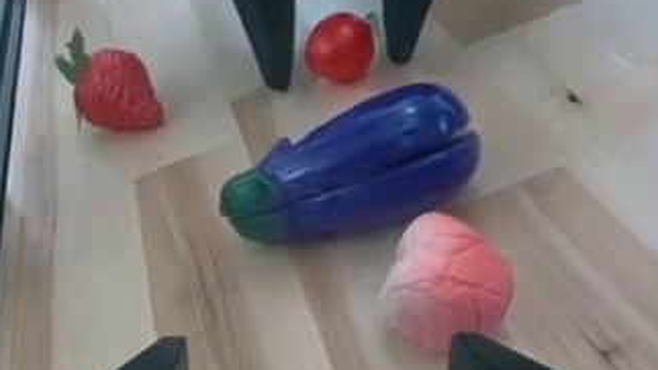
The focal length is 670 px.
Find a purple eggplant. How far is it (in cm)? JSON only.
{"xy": [381, 166], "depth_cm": 17.6}
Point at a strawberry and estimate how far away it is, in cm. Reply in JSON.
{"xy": [117, 105], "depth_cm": 26.0}
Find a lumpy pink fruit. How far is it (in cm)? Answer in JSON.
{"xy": [448, 289], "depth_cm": 14.3}
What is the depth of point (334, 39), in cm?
23.7
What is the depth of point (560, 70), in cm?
21.6
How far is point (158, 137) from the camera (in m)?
0.262
